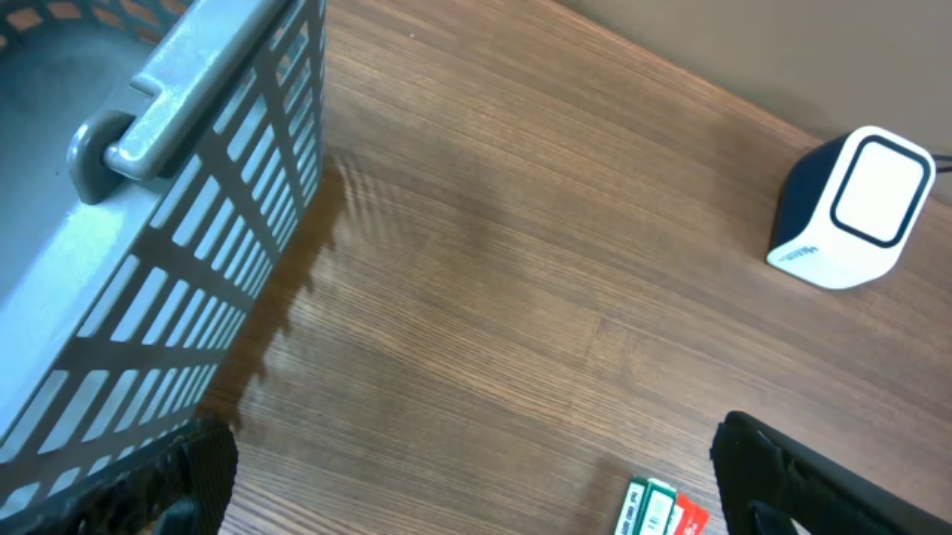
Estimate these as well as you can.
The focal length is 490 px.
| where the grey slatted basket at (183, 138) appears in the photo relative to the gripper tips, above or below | Above. |
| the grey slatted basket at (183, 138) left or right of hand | Left. |
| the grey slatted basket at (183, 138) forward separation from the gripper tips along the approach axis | 4 centimetres. |
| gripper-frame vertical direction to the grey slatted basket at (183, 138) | Up. |
